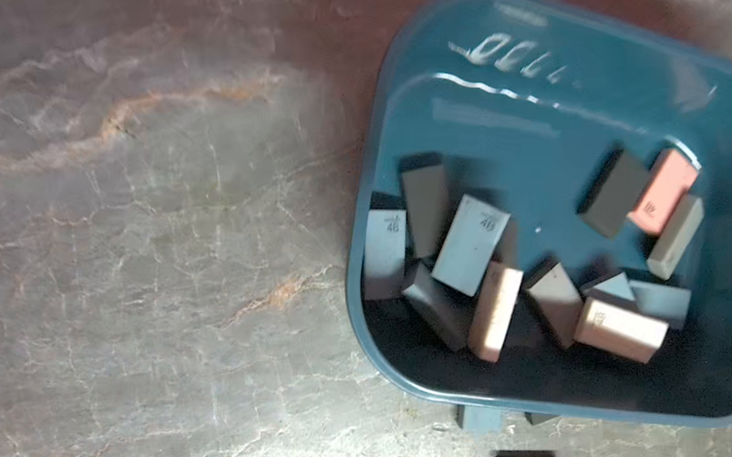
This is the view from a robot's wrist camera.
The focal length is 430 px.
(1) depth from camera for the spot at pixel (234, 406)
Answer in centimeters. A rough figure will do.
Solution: About 23cm from the camera.
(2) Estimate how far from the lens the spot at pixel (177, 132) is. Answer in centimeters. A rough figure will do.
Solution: About 22cm from the camera.
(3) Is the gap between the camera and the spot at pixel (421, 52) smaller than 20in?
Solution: Yep.
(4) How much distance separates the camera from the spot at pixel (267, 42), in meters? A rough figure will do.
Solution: Roughly 0.23m from the viewpoint.
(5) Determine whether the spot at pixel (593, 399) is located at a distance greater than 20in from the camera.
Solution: Nope.
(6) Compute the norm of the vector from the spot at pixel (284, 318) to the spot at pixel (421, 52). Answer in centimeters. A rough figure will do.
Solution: My estimate is 15cm.
